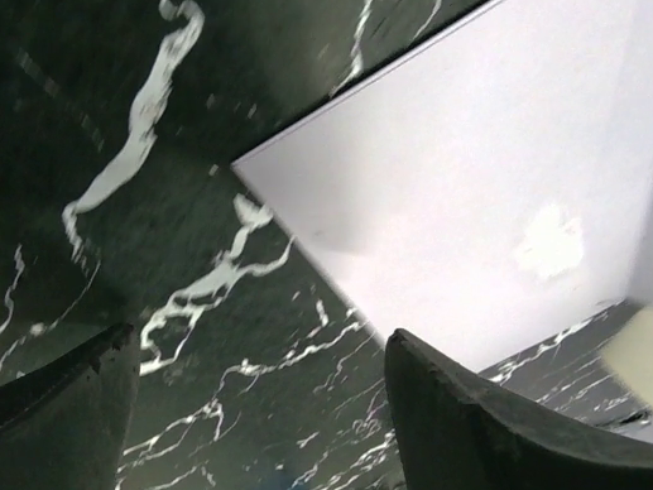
Between point column 537, row 67 and point column 35, row 214, the more distant from the lens is point column 537, row 67.
Between point column 546, row 140 and point column 566, row 394, the more distant from the lens is point column 566, row 394.
Between point column 353, row 423 and point column 192, row 248, the more distant from the lens is point column 353, row 423.
Looking through the camera, point column 22, row 310 is about 127 mm away.
Straight-line distance, point column 192, row 248 to point column 35, row 214: 39 mm.
